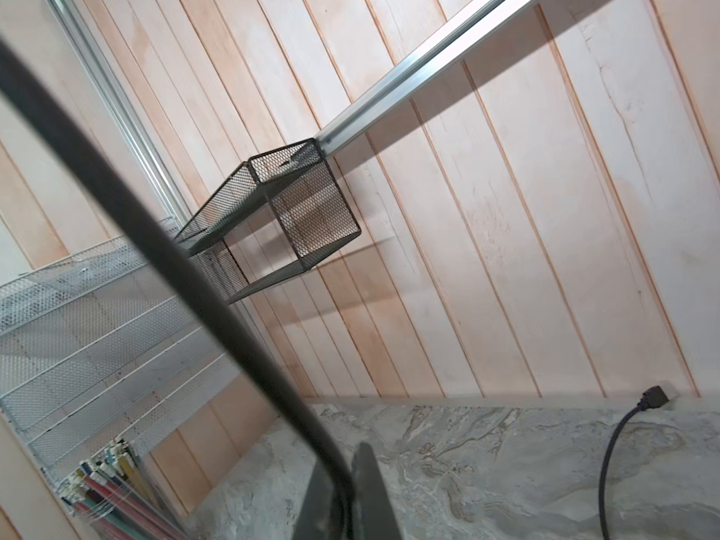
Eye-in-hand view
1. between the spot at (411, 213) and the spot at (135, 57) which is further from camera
the spot at (135, 57)
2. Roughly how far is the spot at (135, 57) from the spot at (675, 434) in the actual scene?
Looks like 940 millimeters.
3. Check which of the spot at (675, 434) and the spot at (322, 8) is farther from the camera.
Probably the spot at (322, 8).
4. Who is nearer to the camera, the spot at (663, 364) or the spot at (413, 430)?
The spot at (663, 364) is in front.
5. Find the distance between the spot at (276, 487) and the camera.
Close to 554 millimeters.
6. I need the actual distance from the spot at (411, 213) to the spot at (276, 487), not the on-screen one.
Around 426 millimeters.
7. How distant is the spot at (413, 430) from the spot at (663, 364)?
285 millimeters or so.
